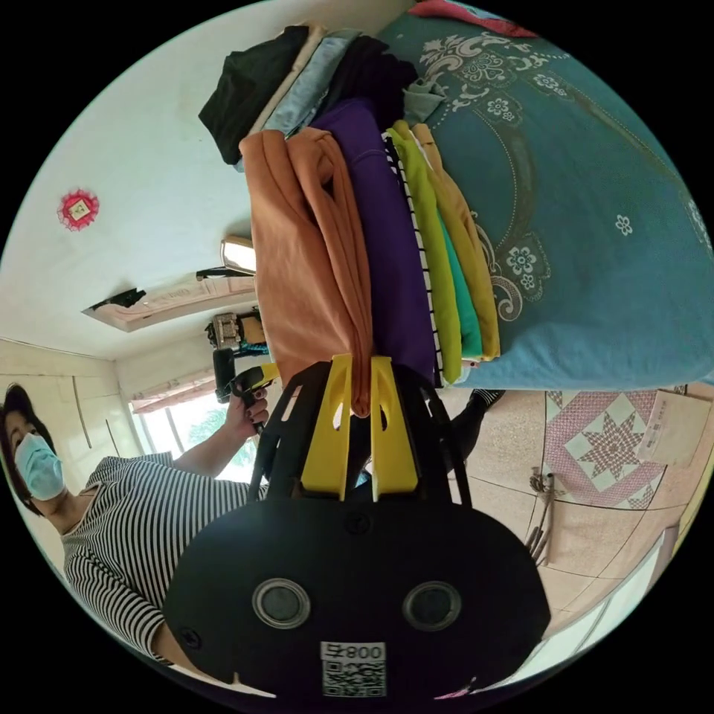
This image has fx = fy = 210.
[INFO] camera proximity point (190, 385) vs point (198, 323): point (198, 323)
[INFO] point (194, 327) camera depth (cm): 374
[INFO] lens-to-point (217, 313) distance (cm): 353
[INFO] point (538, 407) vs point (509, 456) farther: point (509, 456)
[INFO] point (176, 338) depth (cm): 391
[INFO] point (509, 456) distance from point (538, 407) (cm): 48
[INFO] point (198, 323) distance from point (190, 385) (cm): 173
